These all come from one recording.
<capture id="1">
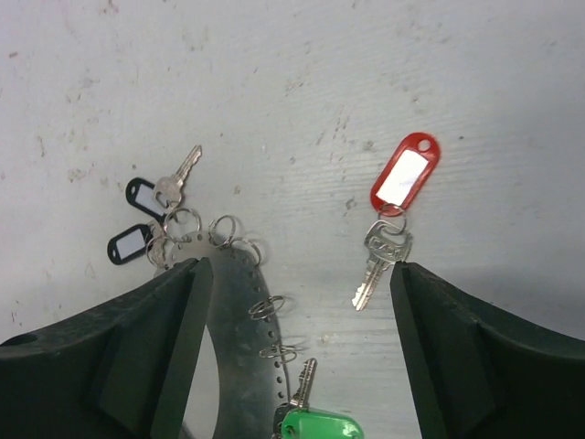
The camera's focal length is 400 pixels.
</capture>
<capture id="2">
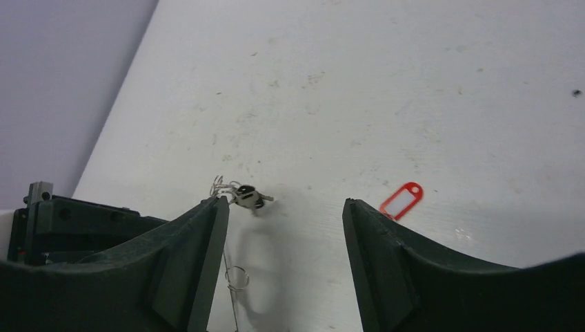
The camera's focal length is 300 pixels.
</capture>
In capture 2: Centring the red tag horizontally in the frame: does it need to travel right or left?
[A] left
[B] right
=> A
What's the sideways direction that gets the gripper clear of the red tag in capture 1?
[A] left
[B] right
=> A
